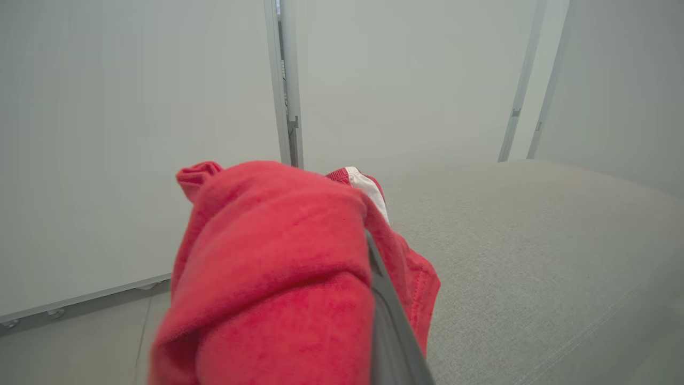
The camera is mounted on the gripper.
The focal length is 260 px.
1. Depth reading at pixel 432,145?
About 1074 millimeters
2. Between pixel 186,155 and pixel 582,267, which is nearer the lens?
Pixel 582,267
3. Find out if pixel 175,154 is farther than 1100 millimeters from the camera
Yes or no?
No
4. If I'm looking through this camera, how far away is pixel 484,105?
About 1103 millimeters
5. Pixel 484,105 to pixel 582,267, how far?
About 956 millimeters
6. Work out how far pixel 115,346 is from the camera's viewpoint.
About 663 millimeters
